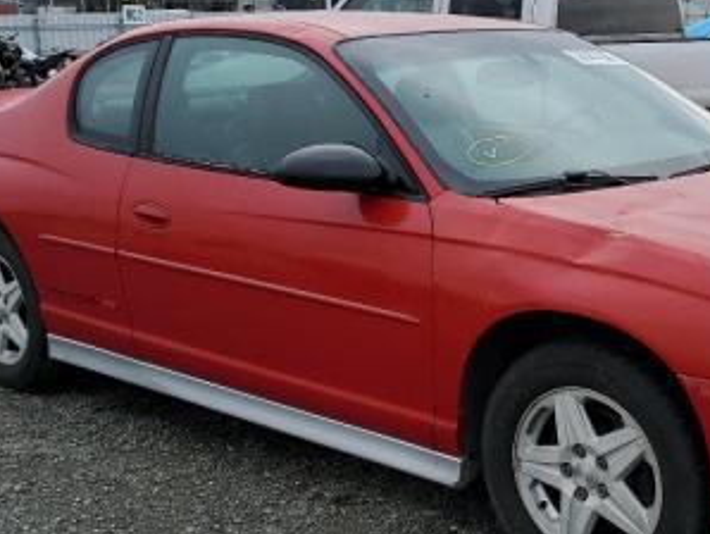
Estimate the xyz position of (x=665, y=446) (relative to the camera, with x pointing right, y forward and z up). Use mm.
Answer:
(751, 2914, -436)

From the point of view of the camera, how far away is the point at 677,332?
2.86 meters

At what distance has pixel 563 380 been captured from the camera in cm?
312

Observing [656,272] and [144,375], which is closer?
[656,272]

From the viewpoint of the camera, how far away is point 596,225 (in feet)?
10.4

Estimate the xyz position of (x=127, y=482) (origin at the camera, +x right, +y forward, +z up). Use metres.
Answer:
(-0.76, 4.27, -0.73)

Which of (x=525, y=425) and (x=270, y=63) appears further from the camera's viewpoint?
(x=270, y=63)

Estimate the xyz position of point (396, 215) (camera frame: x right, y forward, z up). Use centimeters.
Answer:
(12, 353, 15)

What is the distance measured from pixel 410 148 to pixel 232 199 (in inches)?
28.3

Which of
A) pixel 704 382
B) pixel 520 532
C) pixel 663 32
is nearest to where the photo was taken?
pixel 704 382

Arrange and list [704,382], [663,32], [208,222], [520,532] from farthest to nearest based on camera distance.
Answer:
[663,32] → [208,222] → [520,532] → [704,382]

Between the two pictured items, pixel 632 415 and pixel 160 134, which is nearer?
pixel 632 415

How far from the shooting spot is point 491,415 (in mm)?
3331

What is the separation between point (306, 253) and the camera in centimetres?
377

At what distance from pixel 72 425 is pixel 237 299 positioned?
1.20 m

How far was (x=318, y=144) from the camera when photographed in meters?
3.90

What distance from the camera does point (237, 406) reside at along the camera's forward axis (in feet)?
13.6

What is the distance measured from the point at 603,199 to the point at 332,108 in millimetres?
966

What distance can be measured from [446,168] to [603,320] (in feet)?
2.54

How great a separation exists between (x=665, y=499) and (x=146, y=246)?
2.13 m

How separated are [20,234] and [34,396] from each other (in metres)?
0.70

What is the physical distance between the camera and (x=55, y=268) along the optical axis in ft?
15.8

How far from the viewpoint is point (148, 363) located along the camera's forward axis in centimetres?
451
